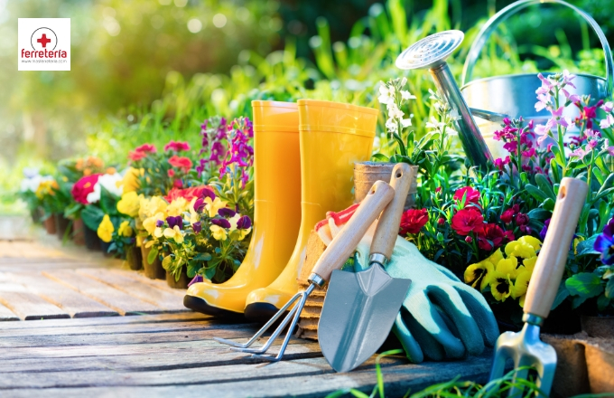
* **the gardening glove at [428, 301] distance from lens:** 127.4 cm
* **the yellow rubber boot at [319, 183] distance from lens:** 149.4 cm
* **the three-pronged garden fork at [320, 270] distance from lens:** 127.2 cm
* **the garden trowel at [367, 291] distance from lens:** 127.2 cm
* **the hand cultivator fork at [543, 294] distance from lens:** 113.0 cm
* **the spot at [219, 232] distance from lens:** 167.1 cm
